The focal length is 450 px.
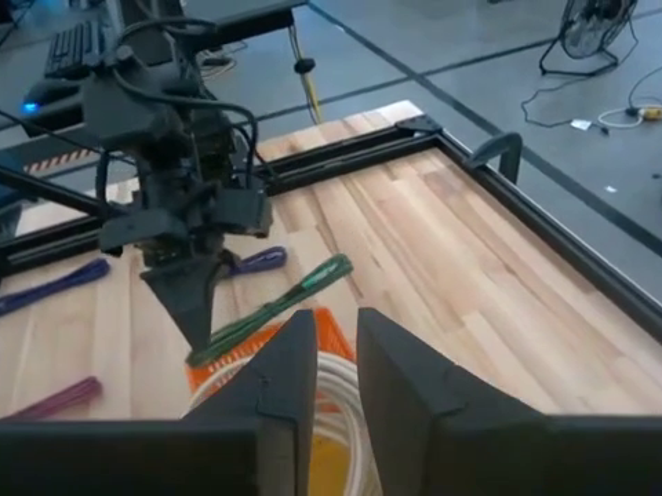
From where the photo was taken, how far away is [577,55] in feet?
9.568

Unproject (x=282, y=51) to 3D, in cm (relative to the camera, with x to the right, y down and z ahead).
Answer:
(-41.3, -164.0, 370.4)

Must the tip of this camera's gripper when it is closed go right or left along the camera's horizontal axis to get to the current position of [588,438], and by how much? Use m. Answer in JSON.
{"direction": "right", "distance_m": 0.019}

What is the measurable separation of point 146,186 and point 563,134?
7.992 ft

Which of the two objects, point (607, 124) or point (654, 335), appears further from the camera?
point (607, 124)

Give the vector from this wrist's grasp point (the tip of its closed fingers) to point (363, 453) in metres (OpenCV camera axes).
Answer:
(0.019, 0.118, 0.188)

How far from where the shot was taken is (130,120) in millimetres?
307

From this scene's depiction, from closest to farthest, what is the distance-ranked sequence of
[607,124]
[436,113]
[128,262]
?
[128,262], [607,124], [436,113]

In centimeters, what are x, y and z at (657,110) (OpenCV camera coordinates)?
(164.5, -69.5, 238.5)

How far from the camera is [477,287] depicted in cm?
54.0

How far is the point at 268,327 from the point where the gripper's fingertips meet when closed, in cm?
37.1

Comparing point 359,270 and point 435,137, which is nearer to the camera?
point 359,270

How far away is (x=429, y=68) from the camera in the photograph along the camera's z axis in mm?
3137

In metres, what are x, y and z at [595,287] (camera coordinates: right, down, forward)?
(0.295, 0.044, 0.524)

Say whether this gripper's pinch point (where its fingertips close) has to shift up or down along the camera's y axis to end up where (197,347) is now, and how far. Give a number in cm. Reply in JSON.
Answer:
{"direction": "down", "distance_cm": 6.5}

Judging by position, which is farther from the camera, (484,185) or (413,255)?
(484,185)

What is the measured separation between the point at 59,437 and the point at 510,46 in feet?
12.358

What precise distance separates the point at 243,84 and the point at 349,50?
3.063ft

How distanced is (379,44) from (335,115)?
118.9cm

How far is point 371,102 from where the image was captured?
2859 mm

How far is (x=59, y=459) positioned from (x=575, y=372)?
50.2 centimetres

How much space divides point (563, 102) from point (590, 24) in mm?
636

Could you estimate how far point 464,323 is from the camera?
50.4 centimetres

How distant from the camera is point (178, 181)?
36.7cm

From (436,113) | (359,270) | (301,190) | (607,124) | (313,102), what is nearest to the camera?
(359,270)

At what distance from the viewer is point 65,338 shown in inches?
21.10

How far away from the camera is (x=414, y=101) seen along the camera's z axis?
2.799 meters
